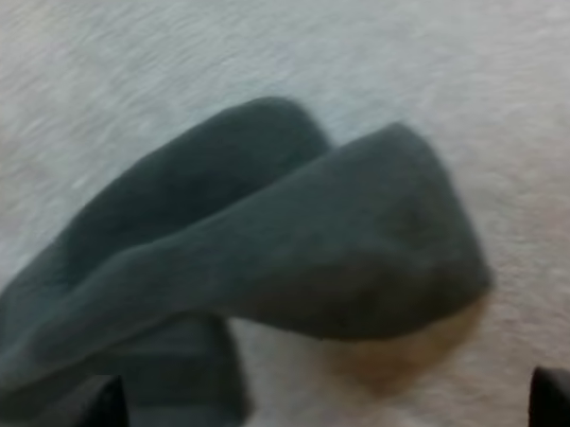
What distance separates the point at (265, 136) from the camera?
Roughly 371mm.
What distance separates the point at (138, 123) from the camera?
Roughly 382mm.
What distance separates the point at (189, 297) from the camera?
Roughly 327mm.
What distance separates the point at (87, 71) from the camera?
Roughly 391mm.
